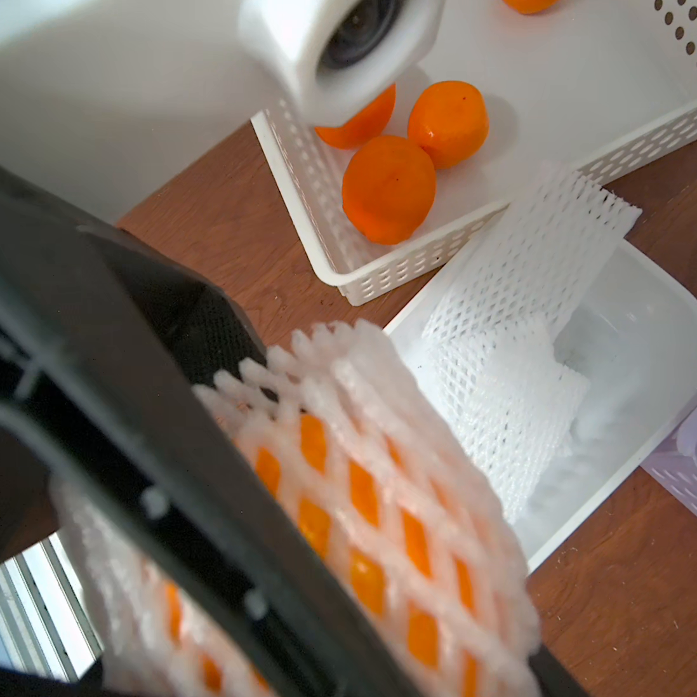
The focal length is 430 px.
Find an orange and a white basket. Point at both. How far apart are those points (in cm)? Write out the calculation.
Orange: at (449, 120), depth: about 32.8 cm
White basket: at (601, 91), depth: about 34.4 cm
Offset across the image: about 13.2 cm
Depth offset = 34.4 - 32.8 = 1.6 cm
Distance = sqrt(offset across the image^2 + depth offset^2) = sqrt(13.2^2 + 1.6^2) = 13.3 cm
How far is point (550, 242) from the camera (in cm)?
26.9
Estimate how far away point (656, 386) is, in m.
0.28
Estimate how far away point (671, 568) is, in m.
0.29
